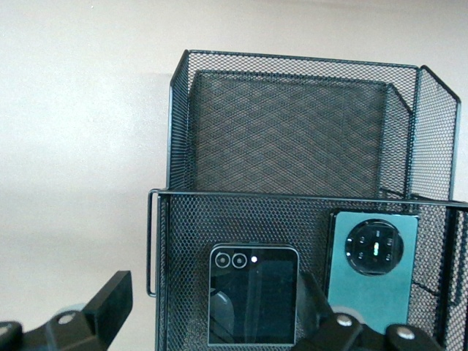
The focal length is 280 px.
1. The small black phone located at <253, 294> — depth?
0.229 meters
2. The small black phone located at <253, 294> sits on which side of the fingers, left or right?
right
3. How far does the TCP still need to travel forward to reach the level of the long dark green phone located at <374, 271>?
0.059 meters
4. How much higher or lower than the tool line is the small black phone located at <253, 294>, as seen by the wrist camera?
0.043 meters down
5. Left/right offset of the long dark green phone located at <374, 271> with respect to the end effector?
0.123 meters right
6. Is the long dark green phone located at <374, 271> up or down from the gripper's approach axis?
down
